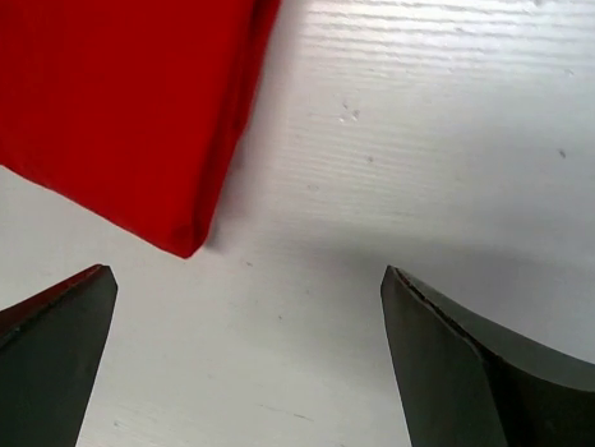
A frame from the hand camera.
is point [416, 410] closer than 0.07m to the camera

nope

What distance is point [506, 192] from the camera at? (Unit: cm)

approx. 22.8cm

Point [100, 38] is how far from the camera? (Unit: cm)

approx. 24.9cm

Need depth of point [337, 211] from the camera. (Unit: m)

approx. 0.257m

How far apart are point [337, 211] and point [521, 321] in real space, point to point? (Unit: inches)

approx. 4.0in

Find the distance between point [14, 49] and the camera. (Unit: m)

approx. 0.270m

